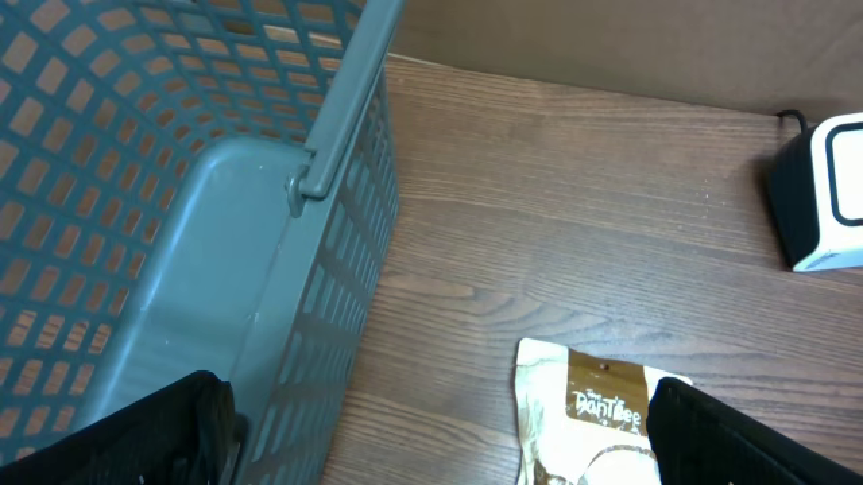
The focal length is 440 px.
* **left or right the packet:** right
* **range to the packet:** 14 inches
